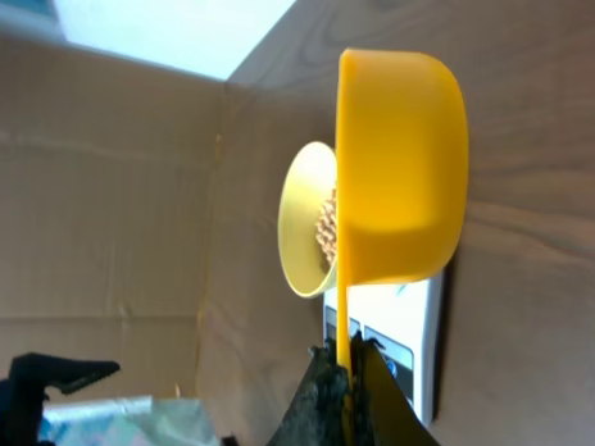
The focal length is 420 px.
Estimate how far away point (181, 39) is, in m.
0.820
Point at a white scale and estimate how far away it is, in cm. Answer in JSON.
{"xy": [394, 309], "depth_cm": 31.5}
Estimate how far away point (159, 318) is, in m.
1.024
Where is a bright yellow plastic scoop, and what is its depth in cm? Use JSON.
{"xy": [403, 149], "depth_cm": 9.4}
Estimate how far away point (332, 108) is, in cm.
49.0
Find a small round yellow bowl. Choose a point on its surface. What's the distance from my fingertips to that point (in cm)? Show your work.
Where the fingertips would meet: at (333, 381), depth ≈ 9.5 cm
Small round yellow bowl: at (310, 173), depth ≈ 35.3 cm
Forward = object depth - fingertip depth = 35.3 - 9.5 = 25.8 cm
Right of the fingertips ≈ -2.0 cm
Down from the fingertips ≈ -8.1 cm
Total distance = √(forward² + right² + down²) = √(25.8² + (-2.0)² + (-8.1)²) = 27.1 cm
